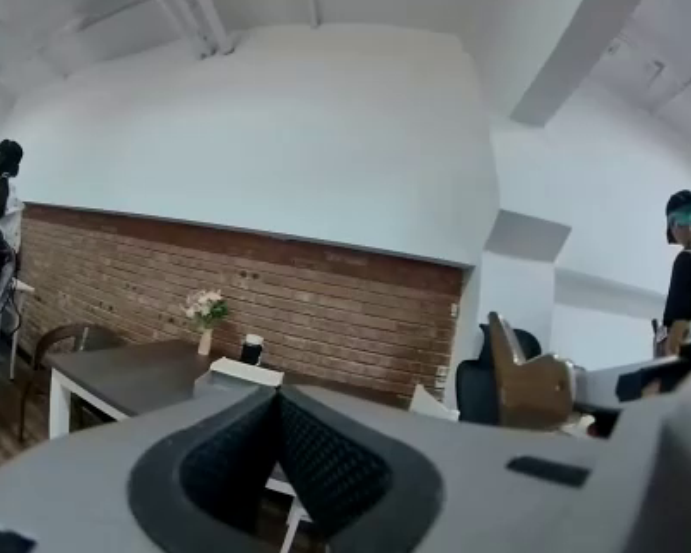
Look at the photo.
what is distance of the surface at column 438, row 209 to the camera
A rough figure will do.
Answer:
126 centimeters
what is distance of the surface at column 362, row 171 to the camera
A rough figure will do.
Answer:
126 centimeters
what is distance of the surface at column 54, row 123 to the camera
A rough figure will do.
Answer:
129 centimeters
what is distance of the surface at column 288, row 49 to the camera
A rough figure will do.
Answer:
137 centimeters
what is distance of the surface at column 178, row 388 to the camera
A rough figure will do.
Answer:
69 centimeters
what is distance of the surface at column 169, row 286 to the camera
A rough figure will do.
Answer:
130 centimeters
